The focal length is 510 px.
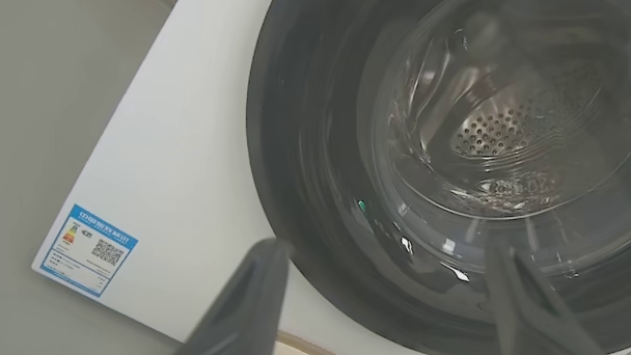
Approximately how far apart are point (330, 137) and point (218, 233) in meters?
0.17

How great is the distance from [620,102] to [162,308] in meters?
0.51

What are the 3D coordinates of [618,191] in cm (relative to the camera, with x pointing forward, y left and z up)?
(45.5, -28.9, -1.5)

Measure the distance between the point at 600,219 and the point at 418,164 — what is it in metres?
0.19

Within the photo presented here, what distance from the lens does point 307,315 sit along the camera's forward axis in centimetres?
56.7

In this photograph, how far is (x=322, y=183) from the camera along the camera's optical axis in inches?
17.37

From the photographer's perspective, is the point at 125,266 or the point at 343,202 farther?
the point at 125,266

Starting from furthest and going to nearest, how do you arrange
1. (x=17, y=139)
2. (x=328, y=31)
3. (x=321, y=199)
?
(x=17, y=139) → (x=321, y=199) → (x=328, y=31)

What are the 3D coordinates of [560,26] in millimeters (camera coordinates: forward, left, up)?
(387, -197, 122)

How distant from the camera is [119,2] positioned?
0.95m

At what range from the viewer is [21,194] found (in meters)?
0.66

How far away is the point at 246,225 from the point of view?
0.51 metres

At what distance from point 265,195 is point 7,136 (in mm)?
433

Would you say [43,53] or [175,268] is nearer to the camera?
[175,268]

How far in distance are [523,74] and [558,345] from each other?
0.39 m

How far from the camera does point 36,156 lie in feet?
2.33

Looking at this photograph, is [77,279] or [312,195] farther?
[77,279]

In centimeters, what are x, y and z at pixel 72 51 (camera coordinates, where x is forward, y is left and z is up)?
(87.8, 38.5, 20.3)

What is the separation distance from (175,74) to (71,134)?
1.325 feet

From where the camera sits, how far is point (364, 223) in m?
0.47

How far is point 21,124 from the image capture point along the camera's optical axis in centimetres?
72.9

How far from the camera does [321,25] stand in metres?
0.36

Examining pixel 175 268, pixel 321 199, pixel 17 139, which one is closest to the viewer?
pixel 321 199
